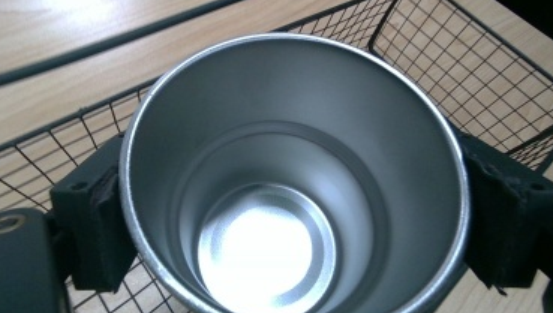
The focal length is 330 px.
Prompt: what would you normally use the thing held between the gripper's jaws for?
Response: holding drinks

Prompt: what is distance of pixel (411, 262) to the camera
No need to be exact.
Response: 79 millimeters

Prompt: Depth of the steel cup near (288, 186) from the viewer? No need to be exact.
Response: 129 millimeters

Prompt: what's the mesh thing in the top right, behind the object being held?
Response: a wire basket

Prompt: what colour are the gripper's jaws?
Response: black

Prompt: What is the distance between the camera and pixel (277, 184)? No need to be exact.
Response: 129 millimeters

